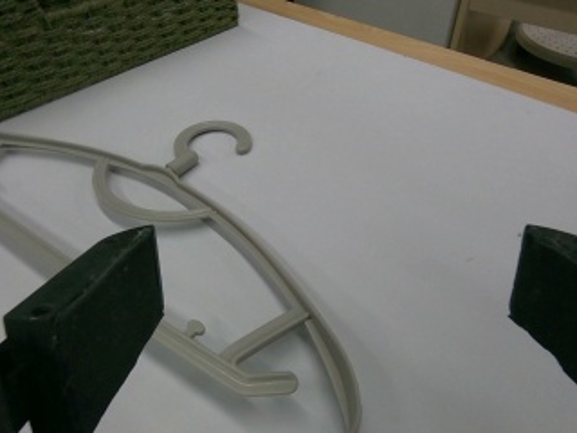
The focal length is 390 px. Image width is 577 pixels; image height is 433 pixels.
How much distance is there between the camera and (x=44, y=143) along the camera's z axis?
1.100 feet

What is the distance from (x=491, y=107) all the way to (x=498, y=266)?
18.8 centimetres

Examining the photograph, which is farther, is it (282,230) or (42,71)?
(42,71)

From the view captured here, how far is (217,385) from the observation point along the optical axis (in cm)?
19.6

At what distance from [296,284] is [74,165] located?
8.78 inches

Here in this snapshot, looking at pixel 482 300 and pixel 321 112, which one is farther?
pixel 321 112

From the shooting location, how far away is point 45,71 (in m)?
0.382

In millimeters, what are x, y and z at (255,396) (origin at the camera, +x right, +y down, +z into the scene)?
(-15, 81, 177)

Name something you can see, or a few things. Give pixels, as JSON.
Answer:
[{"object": "hanger", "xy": [217, 217]}]

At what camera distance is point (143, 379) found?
200 mm

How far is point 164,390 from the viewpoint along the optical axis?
196 mm

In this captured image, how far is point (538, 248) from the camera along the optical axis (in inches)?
3.41

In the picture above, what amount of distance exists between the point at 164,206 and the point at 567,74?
1.799 m

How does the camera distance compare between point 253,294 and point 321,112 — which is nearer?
point 253,294

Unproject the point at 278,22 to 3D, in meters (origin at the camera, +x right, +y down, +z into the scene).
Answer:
(-0.013, -0.259, 0.523)

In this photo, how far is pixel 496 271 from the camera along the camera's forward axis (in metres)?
0.235

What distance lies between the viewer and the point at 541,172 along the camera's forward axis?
0.295 metres

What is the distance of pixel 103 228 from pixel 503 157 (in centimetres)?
30.9
